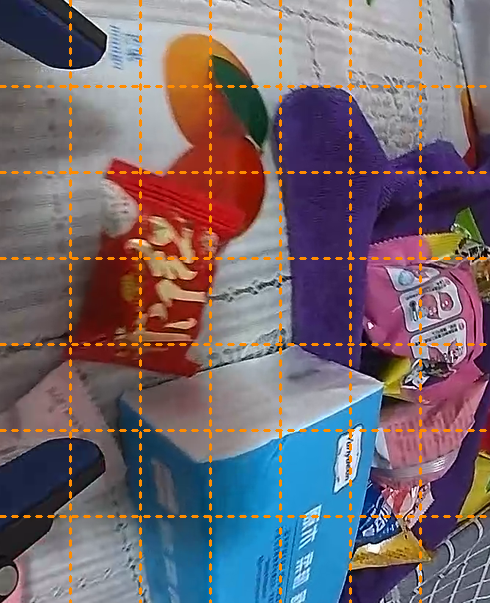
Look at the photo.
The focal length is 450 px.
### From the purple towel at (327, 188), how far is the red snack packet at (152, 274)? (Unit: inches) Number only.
3.1

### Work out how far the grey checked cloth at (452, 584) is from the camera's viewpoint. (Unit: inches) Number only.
16.4

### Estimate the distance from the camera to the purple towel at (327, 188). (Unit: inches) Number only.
6.8

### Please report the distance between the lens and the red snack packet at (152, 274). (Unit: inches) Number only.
5.4

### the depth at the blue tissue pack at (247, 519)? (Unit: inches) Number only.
5.5

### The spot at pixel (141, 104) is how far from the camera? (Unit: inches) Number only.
5.6

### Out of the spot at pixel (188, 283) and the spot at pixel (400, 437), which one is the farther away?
spot at pixel (400, 437)

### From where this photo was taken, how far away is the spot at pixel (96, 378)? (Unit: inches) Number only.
6.2

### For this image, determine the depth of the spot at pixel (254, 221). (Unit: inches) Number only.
7.3

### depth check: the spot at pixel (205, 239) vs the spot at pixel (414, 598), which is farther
spot at pixel (414, 598)

